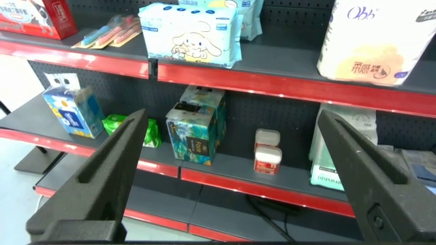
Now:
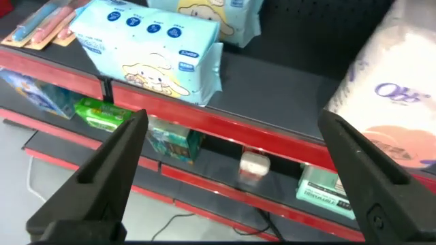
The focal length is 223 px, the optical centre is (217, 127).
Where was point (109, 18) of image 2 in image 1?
[164, 9]
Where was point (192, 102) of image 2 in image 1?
[222, 63]
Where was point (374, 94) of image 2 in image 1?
[347, 19]
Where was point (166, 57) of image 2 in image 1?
[207, 22]
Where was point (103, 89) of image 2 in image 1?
[149, 69]
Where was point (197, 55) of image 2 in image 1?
[228, 18]
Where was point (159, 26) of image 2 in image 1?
[198, 11]
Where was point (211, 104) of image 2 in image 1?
[235, 67]
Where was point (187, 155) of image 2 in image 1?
[206, 152]
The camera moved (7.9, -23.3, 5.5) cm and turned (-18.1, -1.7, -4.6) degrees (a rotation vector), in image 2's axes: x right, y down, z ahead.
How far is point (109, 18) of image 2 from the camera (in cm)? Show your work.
In image 1: (164, 9)
Lens distortion: small
Corrected for the turn = (164, 9) rotated by (18.1, 1.7, 4.6) degrees = (173, -108)
Parallax in y = -108 - 18 = -126 px
Pixels from centre = -108 - 127 = -235 px
Depth = (focal length × move down - pixels from centre × move ahead) / parallax = (223 × (-23.3) - (-235) × 5.5) / (-126) = (-5195.9 - (-1292.5)) / (-126) = -3903.4 / (-126) = 31.0 cm
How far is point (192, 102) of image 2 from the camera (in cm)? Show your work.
In image 1: (222, 63)
Lens distortion: small
Corrected for the turn = (222, 63) rotated by (18.1, 1.7, 4.6) degrees = (239, -23)
Parallax in y = -23 - 102 = -125 px
Pixels from centre = -23 - 127 = -150 px
Depth = (focal length × move down - pixels from centre × move ahead) / parallax = (223 × (-23.3) - (-150) × 5.5) / (-125) = (-5195.9 - (-825)) / (-125) = -4370.9 / (-125) = 35.0 cm
